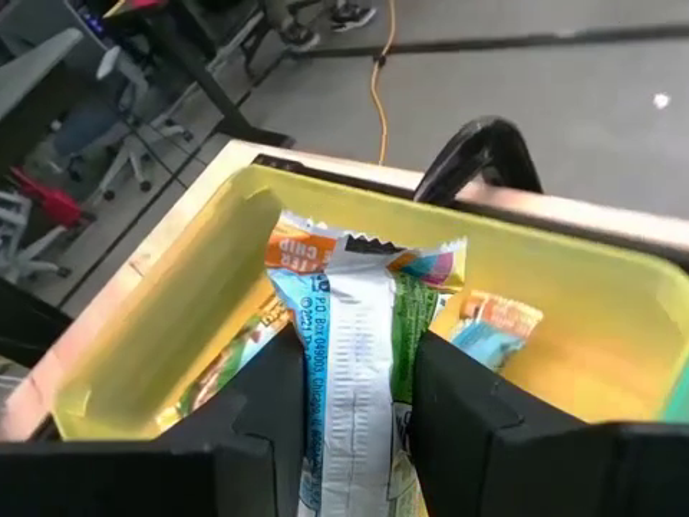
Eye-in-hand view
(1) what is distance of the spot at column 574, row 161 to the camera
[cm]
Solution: 129.4 centimetres.
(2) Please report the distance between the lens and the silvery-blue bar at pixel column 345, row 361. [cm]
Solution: 8.5 centimetres.
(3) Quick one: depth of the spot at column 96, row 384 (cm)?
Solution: 27.2 centimetres.
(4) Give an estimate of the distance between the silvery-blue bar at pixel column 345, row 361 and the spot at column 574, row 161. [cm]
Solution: 138.2 centimetres.
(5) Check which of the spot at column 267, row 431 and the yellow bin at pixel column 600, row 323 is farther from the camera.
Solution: The yellow bin at pixel column 600, row 323.
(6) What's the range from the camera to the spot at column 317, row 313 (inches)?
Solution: 3.5 inches.
